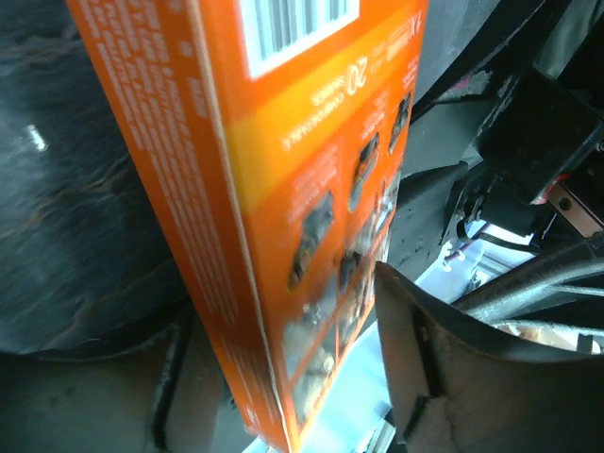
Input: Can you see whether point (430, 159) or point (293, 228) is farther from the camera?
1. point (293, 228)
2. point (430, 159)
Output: 2
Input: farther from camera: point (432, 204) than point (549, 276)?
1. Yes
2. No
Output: 1
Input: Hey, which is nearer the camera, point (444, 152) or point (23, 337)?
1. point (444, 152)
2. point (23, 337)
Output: 2
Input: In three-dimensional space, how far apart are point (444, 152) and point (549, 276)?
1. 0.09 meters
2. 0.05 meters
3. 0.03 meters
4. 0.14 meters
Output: 1
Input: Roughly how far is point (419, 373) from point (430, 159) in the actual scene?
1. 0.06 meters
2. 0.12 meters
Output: 2
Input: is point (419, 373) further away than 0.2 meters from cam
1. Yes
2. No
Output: 2
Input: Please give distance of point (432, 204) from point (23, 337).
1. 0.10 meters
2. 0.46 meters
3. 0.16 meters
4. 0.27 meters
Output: 4
